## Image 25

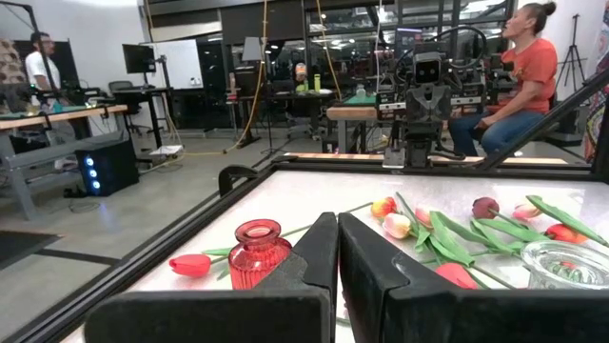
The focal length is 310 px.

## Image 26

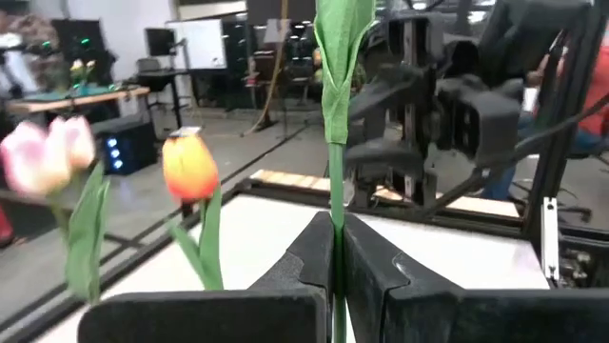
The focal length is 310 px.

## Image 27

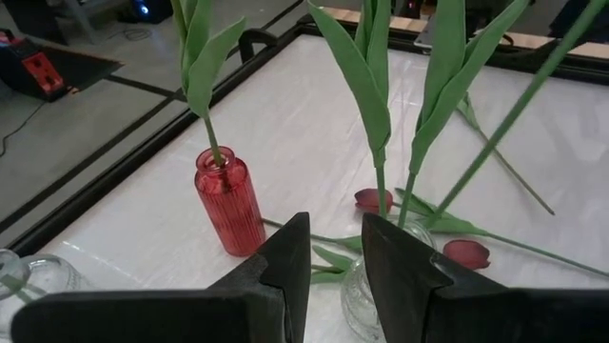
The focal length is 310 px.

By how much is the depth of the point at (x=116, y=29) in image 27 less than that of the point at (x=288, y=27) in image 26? 5.3 ft
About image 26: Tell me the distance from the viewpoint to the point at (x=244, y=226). About 2.4 ft
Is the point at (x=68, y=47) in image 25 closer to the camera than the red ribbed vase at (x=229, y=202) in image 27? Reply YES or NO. NO
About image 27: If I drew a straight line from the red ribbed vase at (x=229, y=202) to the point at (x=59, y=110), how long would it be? About 8.1 ft
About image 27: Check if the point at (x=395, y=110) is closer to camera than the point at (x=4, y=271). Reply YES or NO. NO
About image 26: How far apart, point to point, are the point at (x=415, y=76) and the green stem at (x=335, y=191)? About 0.7 ft
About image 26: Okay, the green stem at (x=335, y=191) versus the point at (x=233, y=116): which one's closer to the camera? The green stem at (x=335, y=191)
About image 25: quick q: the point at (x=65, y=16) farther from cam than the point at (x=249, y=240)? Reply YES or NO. YES
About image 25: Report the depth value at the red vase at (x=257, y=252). About 0.7 ft
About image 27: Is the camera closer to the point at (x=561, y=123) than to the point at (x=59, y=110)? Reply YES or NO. YES
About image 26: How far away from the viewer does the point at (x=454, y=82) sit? About 1.0 ft
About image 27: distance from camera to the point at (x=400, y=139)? About 1.6 ft
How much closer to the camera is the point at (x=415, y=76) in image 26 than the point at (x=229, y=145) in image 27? 0.8 ft
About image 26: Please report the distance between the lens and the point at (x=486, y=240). About 2.1 ft
